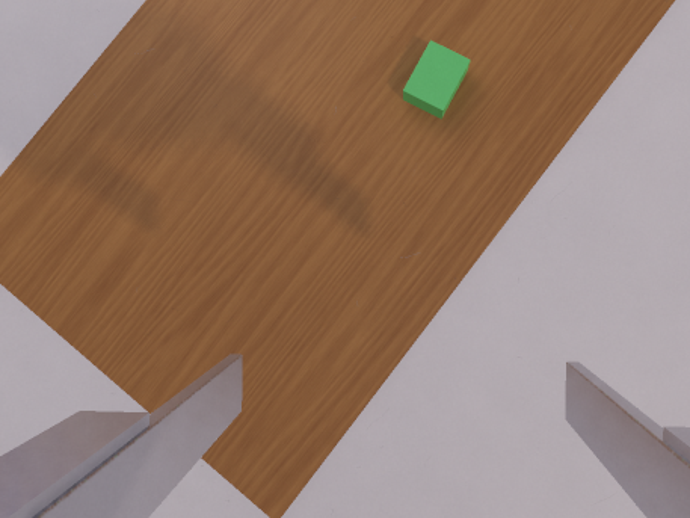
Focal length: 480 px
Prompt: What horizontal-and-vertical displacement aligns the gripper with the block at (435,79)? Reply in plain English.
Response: Needs 1.7 cm right and 12.4 cm up to point at the block at (435,79).

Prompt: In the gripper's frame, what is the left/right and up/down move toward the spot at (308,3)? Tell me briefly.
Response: 5.3 cm left and 17.3 cm up.

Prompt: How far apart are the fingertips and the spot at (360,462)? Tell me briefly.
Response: 12.7 cm.

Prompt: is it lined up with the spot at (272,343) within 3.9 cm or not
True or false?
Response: false

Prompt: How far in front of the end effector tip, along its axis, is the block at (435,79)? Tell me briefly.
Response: Something like 10.6 cm.

